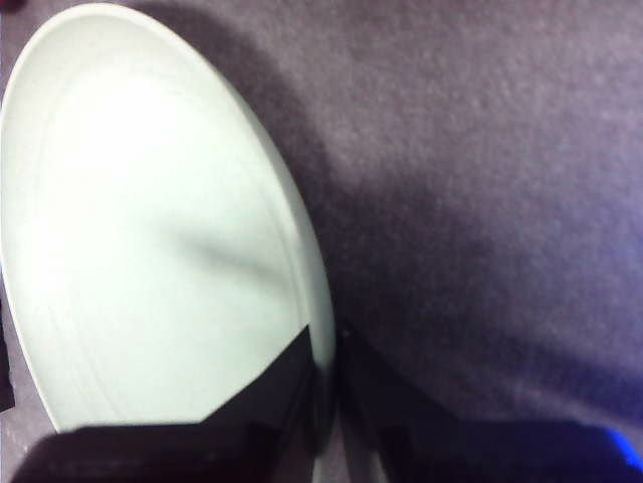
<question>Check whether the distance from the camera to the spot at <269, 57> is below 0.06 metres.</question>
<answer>no</answer>
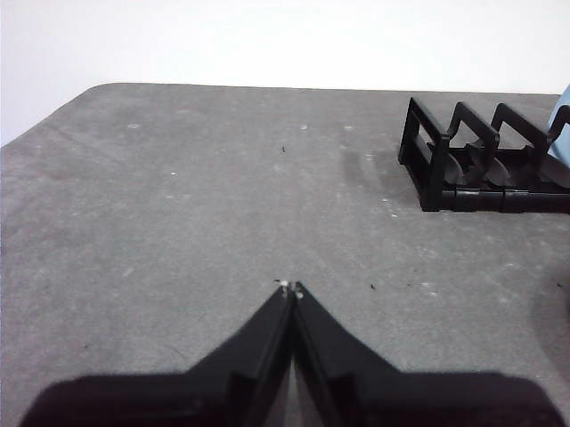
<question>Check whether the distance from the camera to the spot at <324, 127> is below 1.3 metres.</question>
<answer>yes</answer>
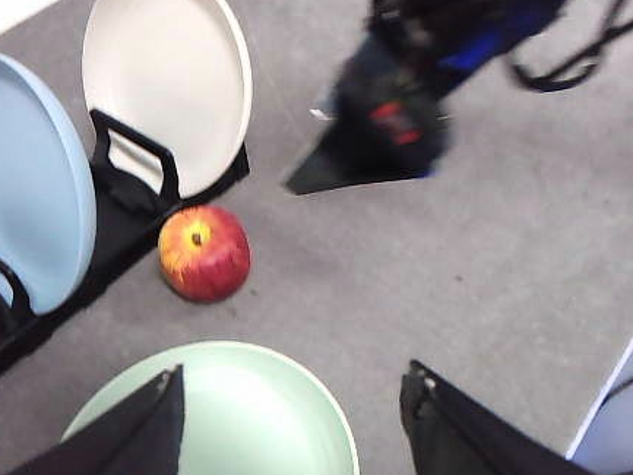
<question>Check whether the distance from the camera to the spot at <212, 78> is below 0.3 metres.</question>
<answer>no</answer>
